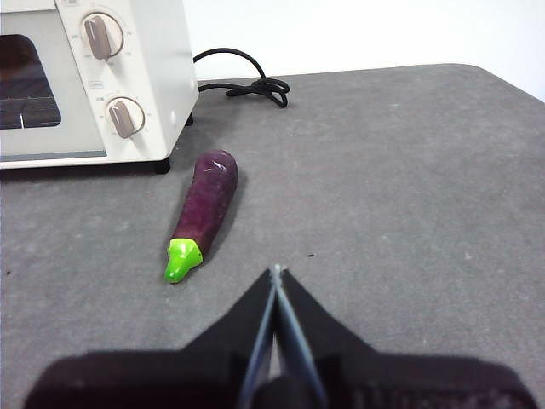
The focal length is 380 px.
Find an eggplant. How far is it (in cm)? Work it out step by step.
Position in the image: (213, 187)
Endpoints: (181, 211), (221, 224)
Apparent size = √((221 - 181)² + (224 - 211)²) = 42 px
Physical size ≈ 3.5 cm
Depth = focal length × physical size / apparent size = 380 × 3.5 / 42 = 31.7 cm
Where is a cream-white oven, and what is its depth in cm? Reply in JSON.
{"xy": [99, 89], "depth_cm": 36.4}
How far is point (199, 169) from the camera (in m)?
0.37
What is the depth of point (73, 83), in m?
0.36
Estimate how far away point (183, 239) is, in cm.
29.8
